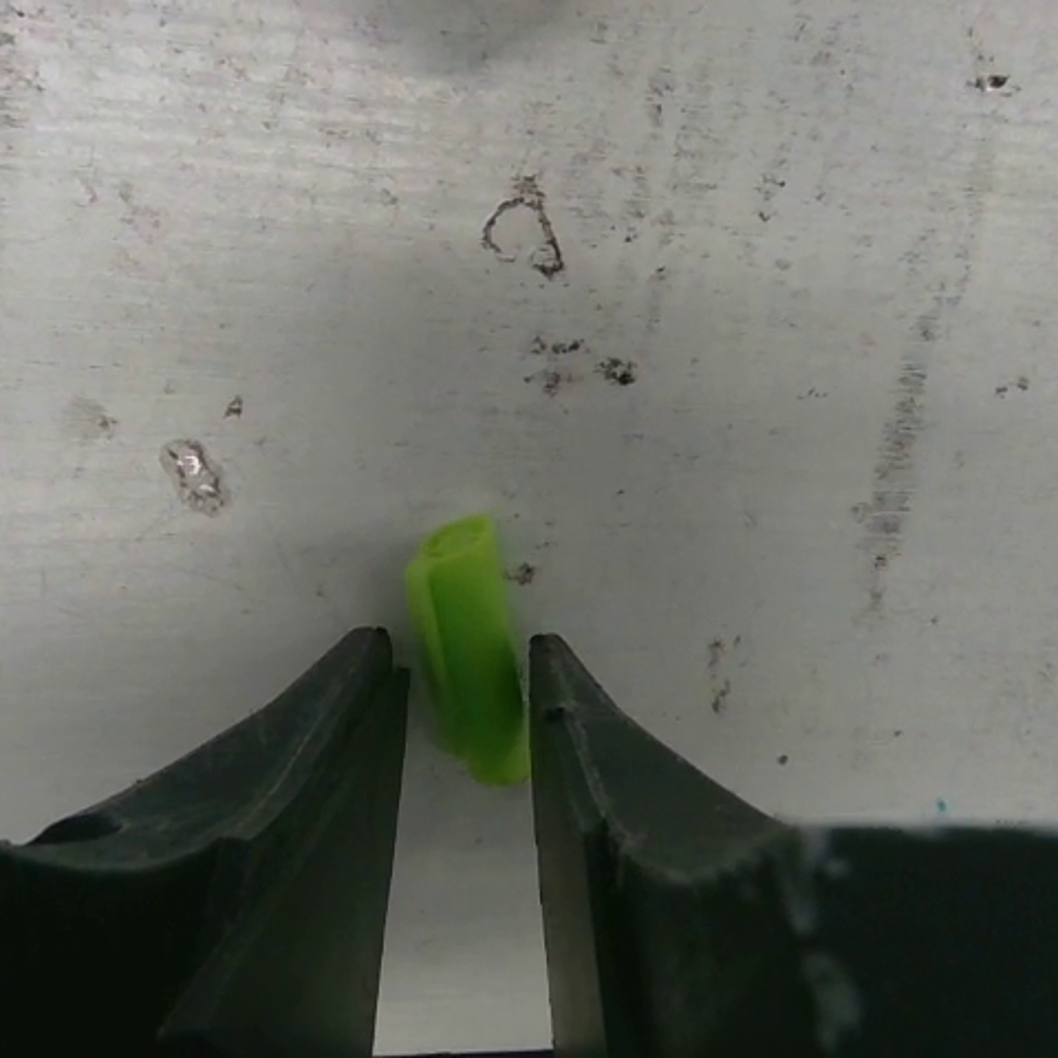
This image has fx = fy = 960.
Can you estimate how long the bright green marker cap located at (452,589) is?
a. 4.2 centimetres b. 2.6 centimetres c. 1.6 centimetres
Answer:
a
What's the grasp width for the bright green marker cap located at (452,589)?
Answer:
1.3 centimetres
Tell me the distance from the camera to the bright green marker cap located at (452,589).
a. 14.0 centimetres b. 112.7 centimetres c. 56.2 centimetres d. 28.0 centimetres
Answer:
a
